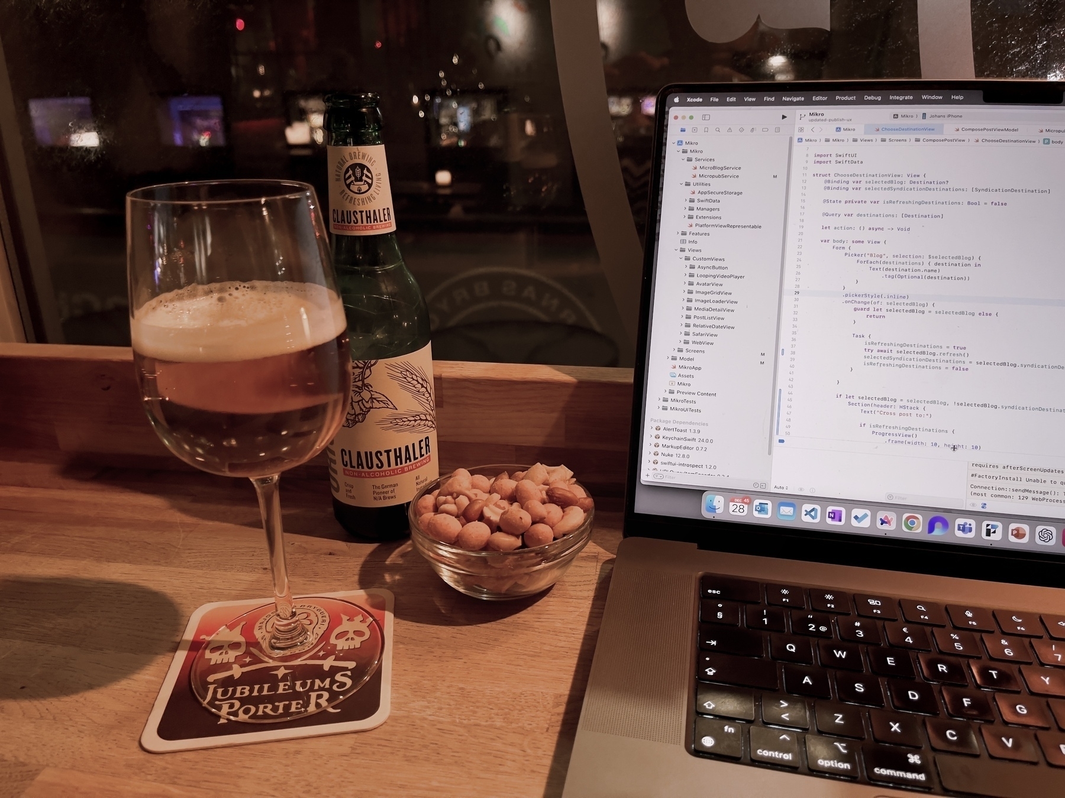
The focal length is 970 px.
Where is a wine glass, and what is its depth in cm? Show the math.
Pixel: (249, 405)
Edge pixels: (215, 184), (296, 716)
Span in pixels = √((296 − 215)² + (716 − 184)²) = 538 px
Real span ≈ 21.1 cm
Distance = focal length × real span ÷ span in pixels = 970 × 21.1 ÷ 538 = 38.0 cm
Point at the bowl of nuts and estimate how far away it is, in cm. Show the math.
Pixel: (503, 526)
Edge pixels: (411, 535), (590, 521)
Span in pixels = √((590 − 411)² + (535 − 521)²) = 180 px
Real span ≈ 8.2 cm
Distance = focal length × real span ÷ span in pixels = 970 × 8.2 ÷ 180 = 44.2 cm
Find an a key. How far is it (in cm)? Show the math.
Pixel: (737, 670)
Edge pixels: (697, 666), (775, 675)
Span in pixels = √((775 − 697)² + (675 − 666)²) = 79 px
Real span ≈ 3.1 cm
Distance = focal length × real span ÷ span in pixels = 970 × 3.1 ÷ 79 = 38.1 cm
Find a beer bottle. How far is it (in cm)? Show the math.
Pixel: (376, 336)
Edge pixels: (357, 94), (392, 537)
Span in pixels = √((392 − 357)² + (537 − 94)²) = 444 px
Real span ≈ 22.3 cm
Distance = focal length × real span ÷ span in pixels = 970 × 22.3 ÷ 444 = 48.7 cm
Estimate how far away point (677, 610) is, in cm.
41.7
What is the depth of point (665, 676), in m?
0.381
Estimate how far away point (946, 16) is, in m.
0.531
